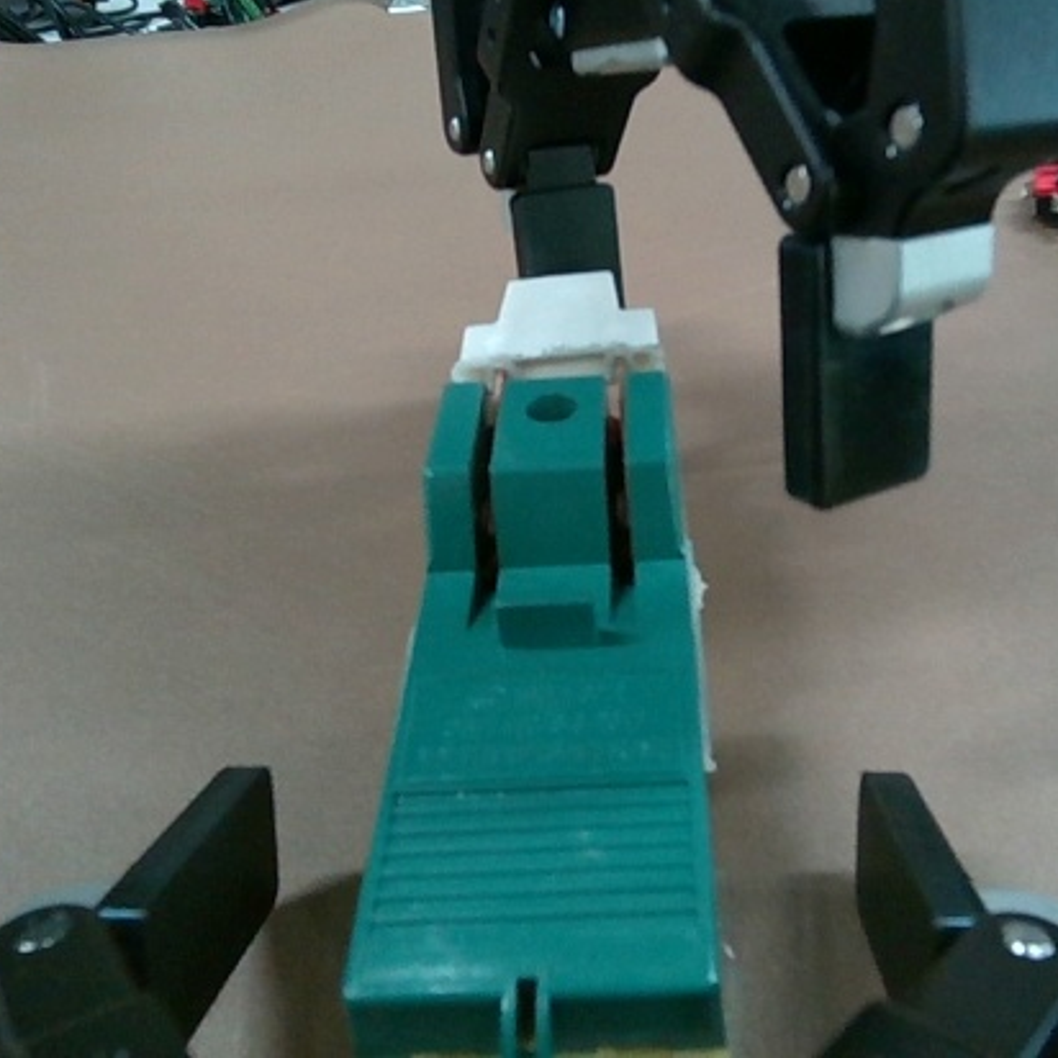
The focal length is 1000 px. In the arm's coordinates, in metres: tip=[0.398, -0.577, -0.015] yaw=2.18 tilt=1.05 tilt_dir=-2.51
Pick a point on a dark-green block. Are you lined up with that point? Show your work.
Dark-green block: pixel (545, 779)
Spot straight below the gripper: (564, 829)
Offset right in the image ≈ 0.003 m
Offset up in the image ≈ -0.019 m (measured in the arm's xy plane; from this camera angle, the point appears above the landing spot)
Image right, in the arm's axes = (cos(yaw), sin(yaw)) = (cos(2.18), sin(2.18)) = (-0.572, 0.820)
Image up, in the arm's axes = (-sin(yaw), cos(yaw)) = (-0.820, -0.572)
Move = offset right · image right + offset up · image up = 0.003 · (-0.572, 0.820) + (-0.019) · (-0.820, -0.572) = (0.014, 0.013) m
New position = tip + move = (0.398, -0.577) + (0.014, 0.013) = (0.412, -0.564) m
Distance to move = √(0.014² + 0.013²) = 0.019 m
Lined up (within 0.02 m)? 0.019 < 0.02, so yes
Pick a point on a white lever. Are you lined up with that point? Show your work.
White lever: pixel (561, 327)
Spot straight below the gripper: (564, 829)
Offset right in the image ≈ 0.002 m
Offset up in the image ≈ 0.068 m
Image right, in the arm's axes = (cos(yaw), sin(yaw)) = (cos(2.18), sin(2.18)) = (-0.572, 0.820)
Image up, in the arm's axes = (-sin(yaw), cos(yaw)) = (-0.820, -0.572)
Move = offset right · image right + offset up · image up = 0.002 · (-0.572, 0.820) + 0.068 · (-0.820, -0.572) = (-0.057, -0.037) m
New position = tip + move = (0.398, -0.577) + (-0.057, -0.037) = (0.341, -0.614) m
Distance to move = √((-0.057)² + (-0.037)²) = 0.068 m
Lined up (within 0.02 m)? 0.068 ≥ 0.02, so no
